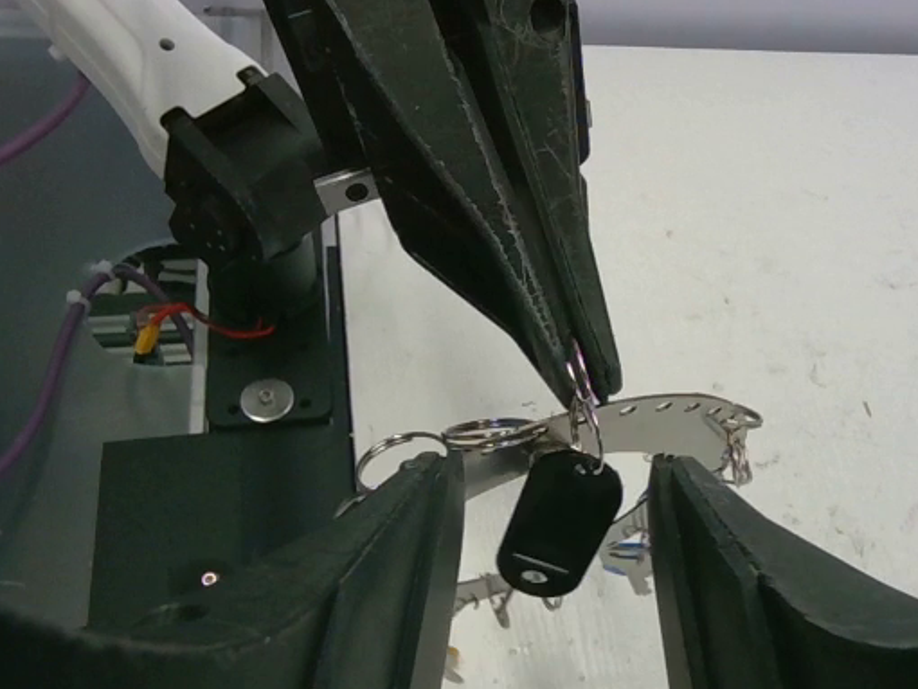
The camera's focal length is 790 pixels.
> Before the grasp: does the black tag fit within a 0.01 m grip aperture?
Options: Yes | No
No
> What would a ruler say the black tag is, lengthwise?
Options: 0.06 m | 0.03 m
0.03 m
